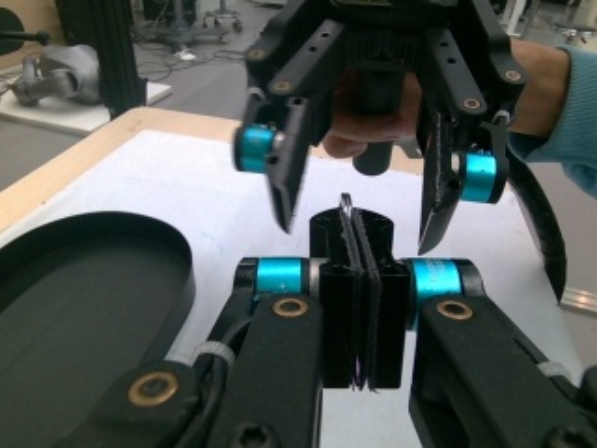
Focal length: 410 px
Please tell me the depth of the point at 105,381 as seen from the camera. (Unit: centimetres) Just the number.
26.7

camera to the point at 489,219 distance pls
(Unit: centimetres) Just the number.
45.3

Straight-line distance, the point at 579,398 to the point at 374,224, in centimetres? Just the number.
5.4

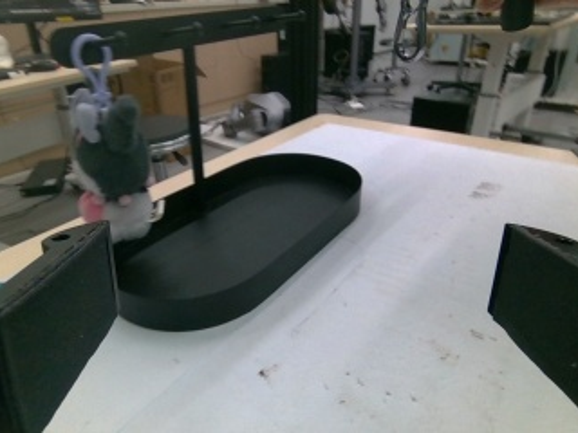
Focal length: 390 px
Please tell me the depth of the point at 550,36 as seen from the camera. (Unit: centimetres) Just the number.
234.4

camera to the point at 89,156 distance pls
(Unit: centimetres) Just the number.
26.5

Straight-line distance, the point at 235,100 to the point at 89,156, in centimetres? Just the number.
307.7

